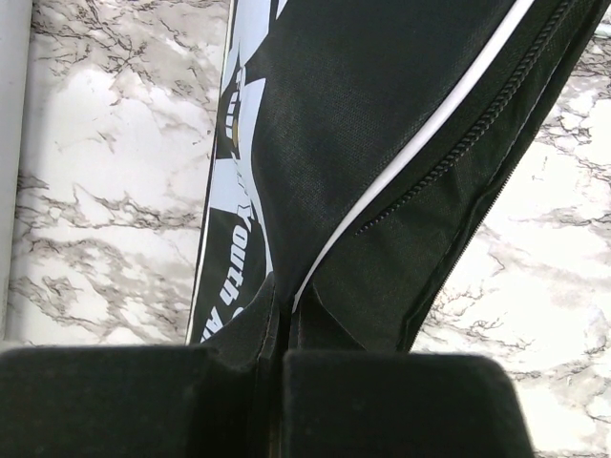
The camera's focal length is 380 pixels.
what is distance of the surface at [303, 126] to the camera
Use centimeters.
12.8 centimeters.
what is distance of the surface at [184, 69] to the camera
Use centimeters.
27.0 centimeters.
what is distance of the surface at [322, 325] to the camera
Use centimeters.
9.1 centimeters.
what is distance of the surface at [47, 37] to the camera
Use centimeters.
27.4 centimeters.
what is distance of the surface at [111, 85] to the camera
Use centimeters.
27.7 centimeters.
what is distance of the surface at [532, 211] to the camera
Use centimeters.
26.9 centimeters.
